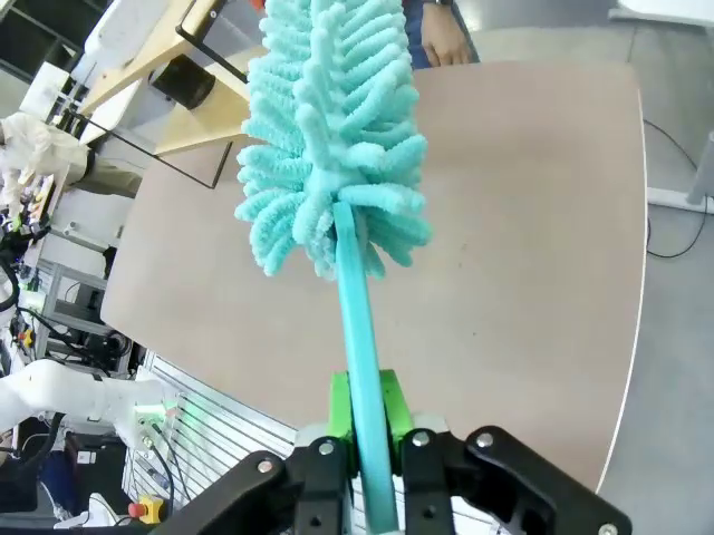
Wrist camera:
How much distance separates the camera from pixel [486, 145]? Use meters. 0.507 m.
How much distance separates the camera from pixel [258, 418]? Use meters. 0.761 m.
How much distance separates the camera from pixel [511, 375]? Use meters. 0.413 m.
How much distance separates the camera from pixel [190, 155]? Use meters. 0.922 m.
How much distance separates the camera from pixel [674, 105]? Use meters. 1.067 m.
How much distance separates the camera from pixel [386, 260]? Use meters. 0.538 m.
